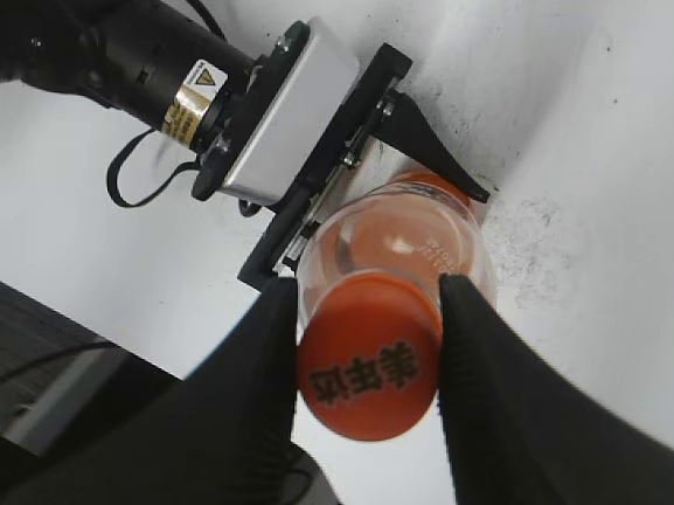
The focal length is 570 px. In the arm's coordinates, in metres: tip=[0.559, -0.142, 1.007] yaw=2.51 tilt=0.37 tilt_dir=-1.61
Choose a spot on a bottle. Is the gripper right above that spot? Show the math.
Bottle: pixel (346, 367)
Spot straight below the gripper: (371, 323)
Error right in the picture ~ -0.001 m
Error up in the picture ~ -0.003 m
Picture right, in the arm's axes = (cos(yaw), sin(yaw)) = (cos(2.51), sin(2.51)) = (-0.807, 0.590)
Picture up, in the arm's axes = (-sin(yaw), cos(yaw)) = (-0.590, -0.807)
Move = error right * picture right + error up * picture up = -0.001 * (-0.807, 0.590) + (-0.003) * (-0.590, -0.807) = (0.003, 0.002) m
Target = tip + move = (0.559, -0.142) + (0.003, 0.002) = (0.562, -0.140) m
Distance to move = sqrt(0.003**2 + 0.002**2) = 0.004 m
Lined up (within 0.02 m)? 0.004 < 0.02, so yes
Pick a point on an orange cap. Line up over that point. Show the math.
Orange cap: pixel (369, 346)
Spot straight below the gripper: (371, 323)
Error right in the picture ~ 0.003 m
Error up in the picture ~ 0.001 m
Picture right, in the arm's axes = (cos(yaw), sin(yaw)) = (cos(2.51), sin(2.51)) = (-0.807, 0.590)
Picture up, in the arm's axes = (-sin(yaw), cos(yaw)) = (-0.590, -0.807)
Move = error right * picture right + error up * picture up = 0.003 * (-0.807, 0.590) + 0.001 * (-0.590, -0.807) = (-0.003, 0.001) m
Target = tip + move = (0.559, -0.142) + (-0.003, 0.001) = (0.556, -0.141) m
Distance to move = sqrt((-0.003)**2 + 0.001**2) = 0.003 m
Lined up before the move (within 0.02 m)? 0.003 < 0.02, so yes
